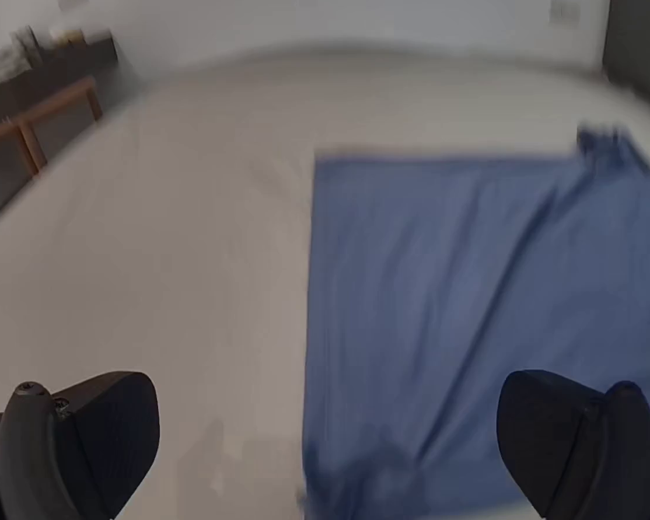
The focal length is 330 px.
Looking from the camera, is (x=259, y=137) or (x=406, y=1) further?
(x=406, y=1)

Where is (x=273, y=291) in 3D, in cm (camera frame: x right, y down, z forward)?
(-5.4, 3.4, 34.8)

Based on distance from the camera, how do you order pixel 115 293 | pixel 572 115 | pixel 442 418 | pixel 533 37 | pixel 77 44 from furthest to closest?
1. pixel 533 37
2. pixel 77 44
3. pixel 572 115
4. pixel 115 293
5. pixel 442 418

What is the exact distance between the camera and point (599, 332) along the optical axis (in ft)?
0.88

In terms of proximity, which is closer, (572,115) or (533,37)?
(572,115)

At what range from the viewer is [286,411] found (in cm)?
25.7

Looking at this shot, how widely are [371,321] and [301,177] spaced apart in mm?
282

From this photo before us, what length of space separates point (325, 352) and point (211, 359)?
0.11 m

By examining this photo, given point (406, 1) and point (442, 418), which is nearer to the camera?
point (442, 418)

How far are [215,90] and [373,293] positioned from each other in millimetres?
909

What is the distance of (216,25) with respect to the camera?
1047 millimetres

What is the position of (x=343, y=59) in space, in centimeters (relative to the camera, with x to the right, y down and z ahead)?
(7.2, -76.5, 111.2)

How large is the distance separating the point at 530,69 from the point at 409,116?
0.97m

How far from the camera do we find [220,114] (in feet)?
2.46

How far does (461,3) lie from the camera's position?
95.0cm

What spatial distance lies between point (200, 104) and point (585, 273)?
0.96 metres

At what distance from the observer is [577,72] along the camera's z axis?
107.1cm

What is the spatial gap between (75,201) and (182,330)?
0.41 metres

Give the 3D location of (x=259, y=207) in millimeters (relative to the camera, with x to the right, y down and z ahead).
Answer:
(-92, -73, 454)

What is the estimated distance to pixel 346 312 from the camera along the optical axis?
0.32 metres

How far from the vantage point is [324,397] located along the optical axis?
0.27 metres

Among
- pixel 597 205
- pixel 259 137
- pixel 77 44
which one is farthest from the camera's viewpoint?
pixel 77 44

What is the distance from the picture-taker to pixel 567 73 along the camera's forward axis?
1.08 meters
